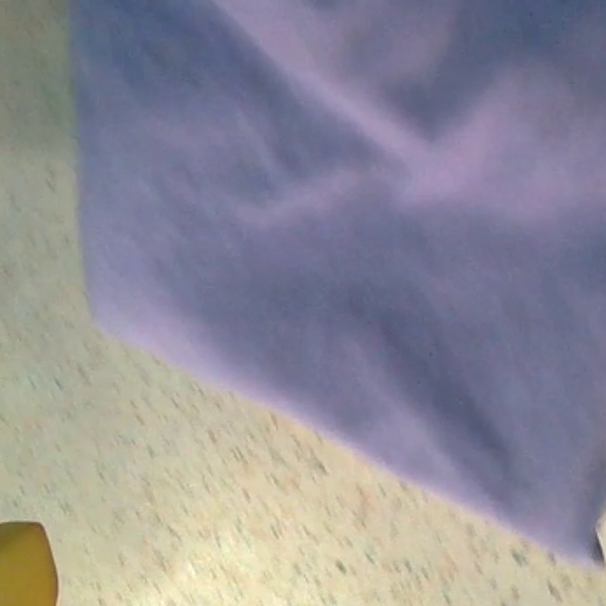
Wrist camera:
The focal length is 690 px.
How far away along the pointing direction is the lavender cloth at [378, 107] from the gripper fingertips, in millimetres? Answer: 82 millimetres
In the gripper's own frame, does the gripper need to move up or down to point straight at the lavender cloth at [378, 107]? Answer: up
